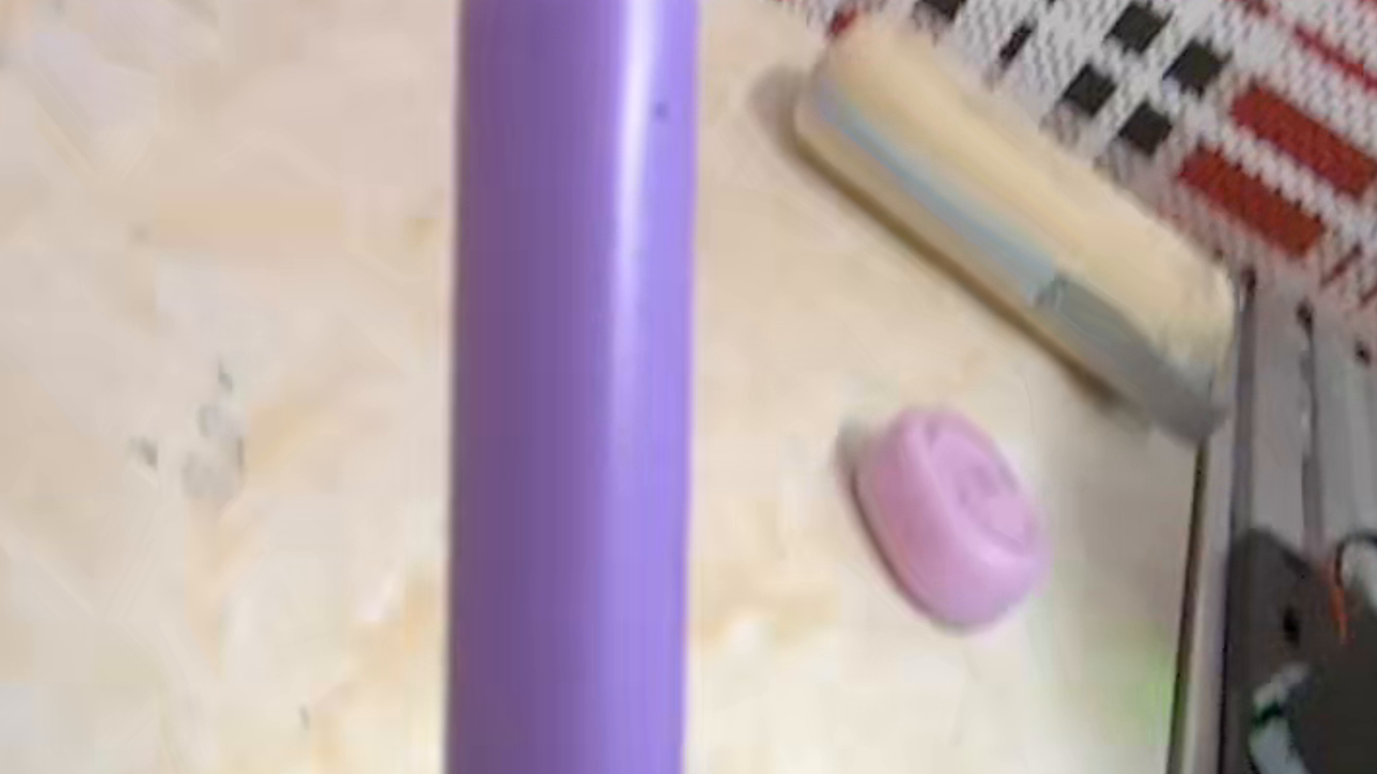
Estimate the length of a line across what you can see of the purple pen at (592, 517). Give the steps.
Real size ≈ 1.3 cm
Opposite edges: (451, 515), (687, 519)
Size in pixels = √((687 − 451)² + (519 − 515)²) = 236 px
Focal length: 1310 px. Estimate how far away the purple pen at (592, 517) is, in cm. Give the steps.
Distance = focal length × real size / size in pixels = 1310 × 1.3 / 236 = 7.2 cm
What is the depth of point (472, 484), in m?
0.069
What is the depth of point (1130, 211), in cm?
48.0
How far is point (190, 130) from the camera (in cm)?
35.4
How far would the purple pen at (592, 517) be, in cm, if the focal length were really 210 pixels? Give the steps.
Distance = focal length × real size / size in pixels = 210 × 1.3 / 236 = 1.2 cm
